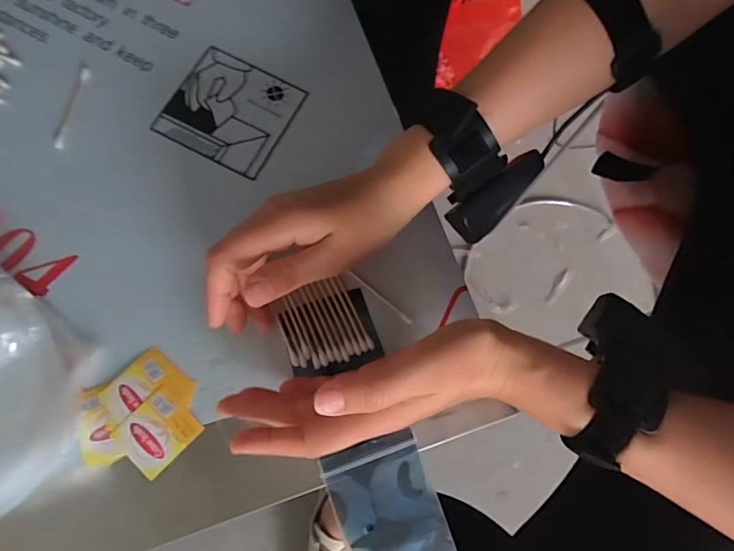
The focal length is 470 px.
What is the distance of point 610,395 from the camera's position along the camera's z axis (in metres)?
0.249

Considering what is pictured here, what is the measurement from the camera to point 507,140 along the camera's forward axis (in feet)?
0.967

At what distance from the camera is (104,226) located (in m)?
0.340

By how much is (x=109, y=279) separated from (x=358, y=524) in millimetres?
233

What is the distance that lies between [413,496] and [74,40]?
1.414ft

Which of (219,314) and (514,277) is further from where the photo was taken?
(514,277)

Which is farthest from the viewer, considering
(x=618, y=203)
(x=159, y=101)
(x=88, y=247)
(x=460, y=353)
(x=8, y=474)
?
(x=618, y=203)

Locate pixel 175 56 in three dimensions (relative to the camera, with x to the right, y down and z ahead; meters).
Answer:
(-0.155, -0.178, 0.383)

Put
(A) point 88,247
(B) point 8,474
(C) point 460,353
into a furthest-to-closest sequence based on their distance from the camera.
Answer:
(A) point 88,247
(B) point 8,474
(C) point 460,353

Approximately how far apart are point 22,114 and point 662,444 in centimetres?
46.9

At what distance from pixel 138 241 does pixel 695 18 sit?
37.3cm

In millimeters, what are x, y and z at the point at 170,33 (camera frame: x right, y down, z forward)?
(-162, -199, 389)

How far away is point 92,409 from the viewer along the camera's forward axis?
29.7 centimetres

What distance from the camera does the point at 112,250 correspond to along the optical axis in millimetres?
337

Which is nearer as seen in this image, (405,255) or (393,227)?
(393,227)

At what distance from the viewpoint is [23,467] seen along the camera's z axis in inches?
10.70

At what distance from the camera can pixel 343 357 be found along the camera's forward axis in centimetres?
31.5

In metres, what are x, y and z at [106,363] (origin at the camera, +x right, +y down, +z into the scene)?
(-0.169, 0.057, 0.307)

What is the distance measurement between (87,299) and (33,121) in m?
0.147

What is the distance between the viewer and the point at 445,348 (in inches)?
9.26

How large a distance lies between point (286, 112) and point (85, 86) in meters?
0.156

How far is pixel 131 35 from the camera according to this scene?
384 millimetres

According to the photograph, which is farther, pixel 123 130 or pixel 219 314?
pixel 123 130
